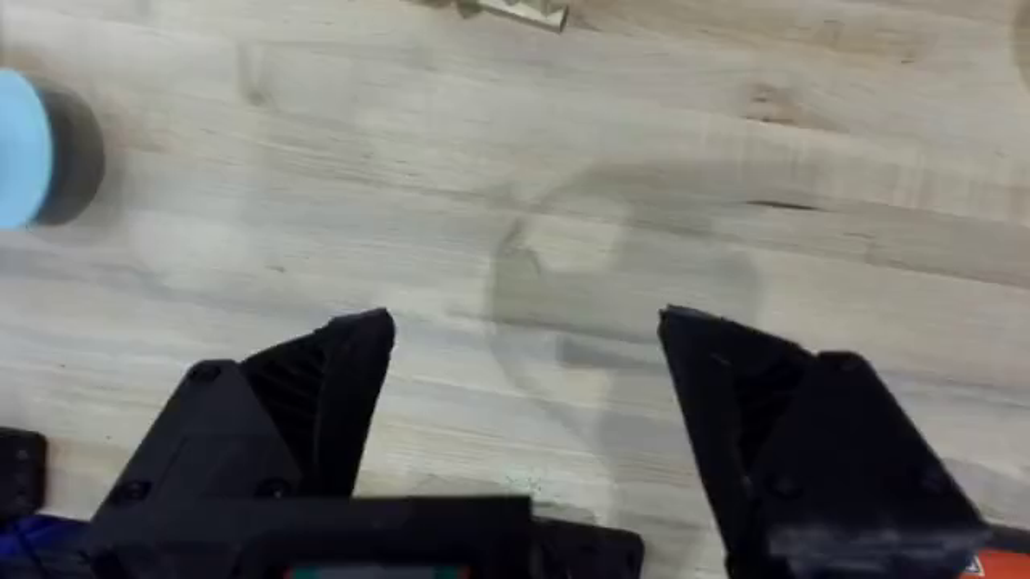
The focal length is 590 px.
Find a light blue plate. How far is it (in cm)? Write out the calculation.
Pixel: (26, 135)
Edges: (27, 81), (27, 224)
Apparent span = 224 - 81 = 143 px
Actual span ~ 10.8 cm
Distance from the camera = focal length * actual span / apparent span = 590 * 10.8 / 143 = 44.6 cm
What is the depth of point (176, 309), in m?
0.467
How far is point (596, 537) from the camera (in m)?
0.472
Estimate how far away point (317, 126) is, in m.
0.444
